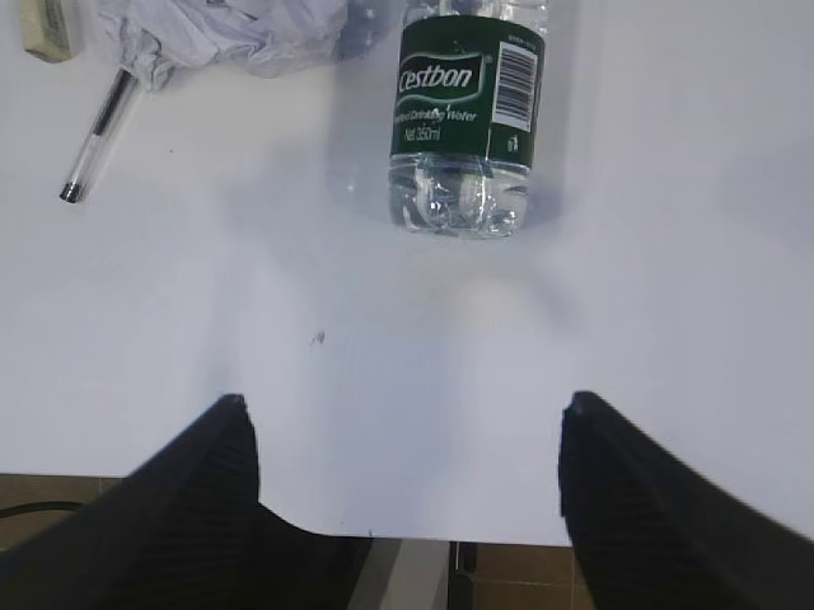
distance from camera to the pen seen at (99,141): 32 cm
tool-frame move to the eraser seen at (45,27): left by 17 cm; up by 6 cm; forward by 24 cm
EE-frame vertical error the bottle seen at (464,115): up by 3 cm
